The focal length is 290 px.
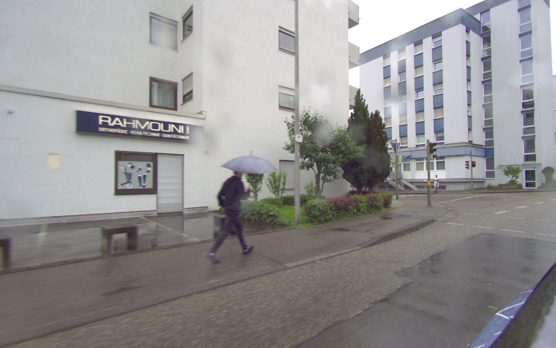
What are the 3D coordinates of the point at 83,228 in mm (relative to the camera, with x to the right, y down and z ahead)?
(-5739, 1534, 8421)

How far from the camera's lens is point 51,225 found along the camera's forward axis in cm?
793

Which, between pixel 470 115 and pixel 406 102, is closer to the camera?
pixel 470 115

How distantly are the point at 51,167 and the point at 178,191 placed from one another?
377 cm

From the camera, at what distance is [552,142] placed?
3211 cm

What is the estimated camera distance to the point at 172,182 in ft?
33.8

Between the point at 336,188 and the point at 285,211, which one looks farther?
the point at 336,188

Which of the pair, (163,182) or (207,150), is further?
(207,150)

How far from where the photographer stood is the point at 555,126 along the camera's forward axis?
3299 centimetres

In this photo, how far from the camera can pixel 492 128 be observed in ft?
113

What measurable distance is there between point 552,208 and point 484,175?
25.4m

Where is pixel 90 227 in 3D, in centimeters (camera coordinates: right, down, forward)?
(-563, 154, 858)

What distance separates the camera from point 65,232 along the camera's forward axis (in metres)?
8.15

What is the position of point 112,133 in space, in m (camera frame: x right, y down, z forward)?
(-5.11, -1.22, 8.84)

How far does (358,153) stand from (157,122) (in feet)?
24.5

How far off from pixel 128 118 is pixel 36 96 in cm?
230

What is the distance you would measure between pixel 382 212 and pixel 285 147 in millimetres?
4540

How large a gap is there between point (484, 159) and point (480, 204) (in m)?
24.5

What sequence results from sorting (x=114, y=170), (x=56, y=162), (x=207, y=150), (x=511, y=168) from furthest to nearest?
(x=511, y=168), (x=207, y=150), (x=114, y=170), (x=56, y=162)

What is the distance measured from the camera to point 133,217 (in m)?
9.32

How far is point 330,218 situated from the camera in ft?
28.8

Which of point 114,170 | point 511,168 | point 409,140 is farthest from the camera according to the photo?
point 409,140

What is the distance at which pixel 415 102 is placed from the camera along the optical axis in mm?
36486
